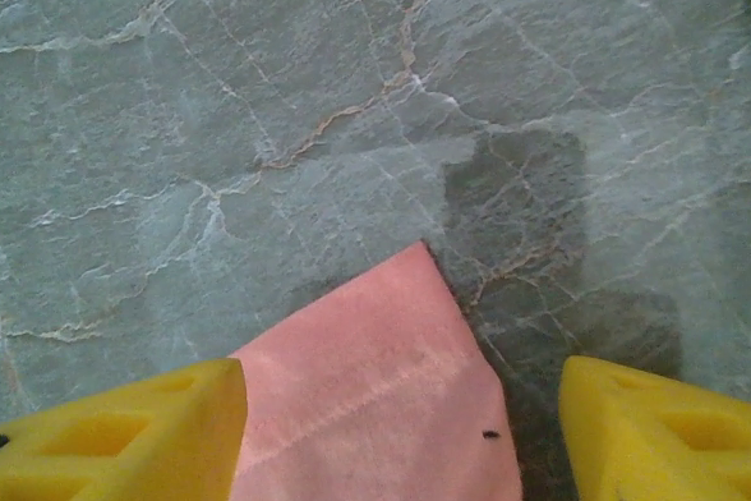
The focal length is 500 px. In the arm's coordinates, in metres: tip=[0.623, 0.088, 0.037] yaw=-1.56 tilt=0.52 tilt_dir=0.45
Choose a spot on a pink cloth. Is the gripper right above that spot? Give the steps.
Pink cloth: pixel (376, 394)
Where the gripper would land: (407, 373)
Error right in the picture ≈ -0.006 m
Error up in the picture ≈ -0.004 m
Picture right, in the arm's axes = (cos(yaw), sin(yaw)) = (cos(-1.56), sin(-1.56)) = (0.011, -1.000)
Picture up, in the arm's axes = (-sin(yaw), cos(yaw)) = (1.000, 0.011)
Move = error right * picture right + error up * picture up = -0.006 * (0.011, -1.000) + (-0.004) * (1.000, 0.011) = (-0.004, 0.006) m
New position = tip + move = (0.623, 0.088) + (-0.004, 0.006) = (0.619, 0.094) m
Distance to move = sqrt((-0.004)^2 + 0.006^2) = 0.007 m
Lined up (within 0.02 m)? 0.007 < 0.02, so yes
